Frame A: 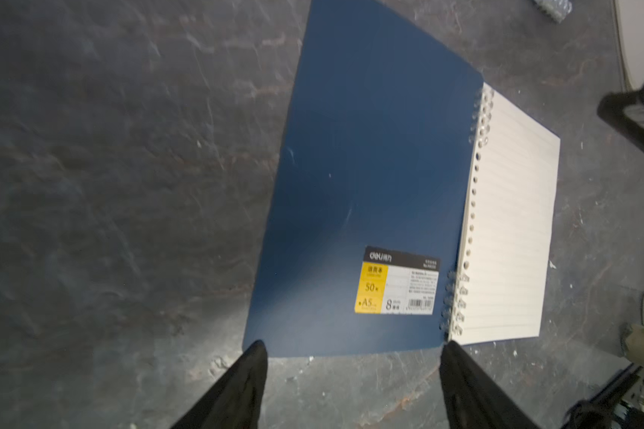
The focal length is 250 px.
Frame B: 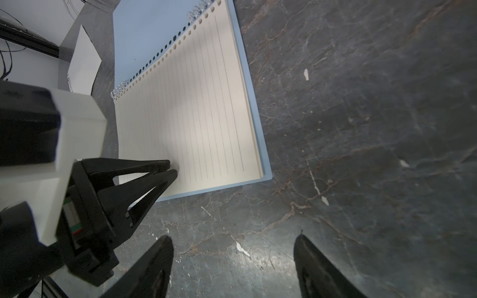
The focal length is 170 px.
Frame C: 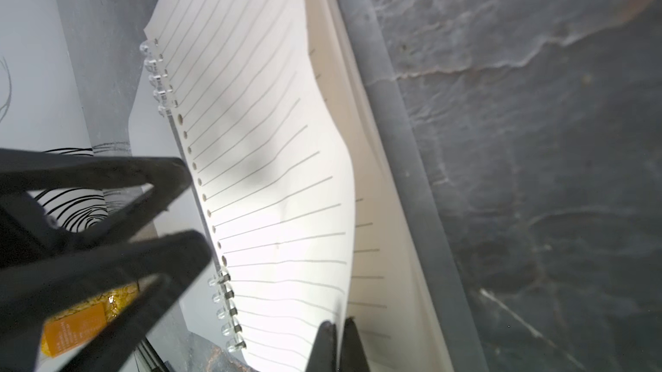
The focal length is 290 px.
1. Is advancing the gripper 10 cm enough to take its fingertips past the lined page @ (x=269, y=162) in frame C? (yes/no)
Yes.
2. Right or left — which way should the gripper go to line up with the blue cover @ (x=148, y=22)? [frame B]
left
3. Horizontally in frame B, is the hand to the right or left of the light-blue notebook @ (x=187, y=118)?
right
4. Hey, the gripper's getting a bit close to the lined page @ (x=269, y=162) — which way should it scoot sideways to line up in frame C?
left
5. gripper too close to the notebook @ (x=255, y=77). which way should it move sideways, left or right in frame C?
right
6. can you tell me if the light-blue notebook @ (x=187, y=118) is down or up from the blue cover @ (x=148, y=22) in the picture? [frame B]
down
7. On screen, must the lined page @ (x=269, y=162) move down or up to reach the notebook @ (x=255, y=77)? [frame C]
up
